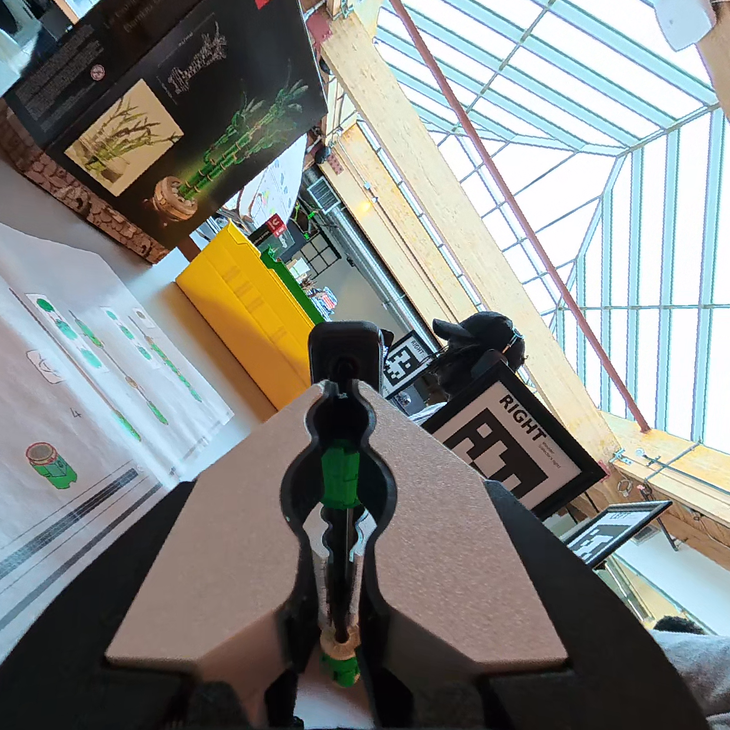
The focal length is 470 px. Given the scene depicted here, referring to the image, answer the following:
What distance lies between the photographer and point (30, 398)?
18.1 centimetres

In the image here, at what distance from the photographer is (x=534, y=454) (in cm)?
77.1

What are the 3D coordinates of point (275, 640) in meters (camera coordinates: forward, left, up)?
(0.063, 0.013, -0.041)

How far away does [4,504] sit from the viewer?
143 millimetres

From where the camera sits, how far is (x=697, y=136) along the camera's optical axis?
5.465 meters

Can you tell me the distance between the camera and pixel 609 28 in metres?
5.392

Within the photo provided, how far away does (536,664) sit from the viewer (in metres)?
0.059

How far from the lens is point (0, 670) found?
0.183 ft

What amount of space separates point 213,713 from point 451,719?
29 mm

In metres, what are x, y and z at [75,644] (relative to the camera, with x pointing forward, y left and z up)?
(0.059, 0.041, -0.039)

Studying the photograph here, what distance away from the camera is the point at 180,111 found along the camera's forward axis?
0.443 meters

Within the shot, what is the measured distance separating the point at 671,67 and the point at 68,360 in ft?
20.928

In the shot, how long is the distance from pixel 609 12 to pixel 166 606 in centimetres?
661.3

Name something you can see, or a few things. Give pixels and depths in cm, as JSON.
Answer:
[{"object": "black set box", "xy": [173, 86], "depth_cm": 42.4}, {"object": "plain green cylinder", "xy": [338, 474], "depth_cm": 13.8}]

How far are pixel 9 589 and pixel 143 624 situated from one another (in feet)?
0.320
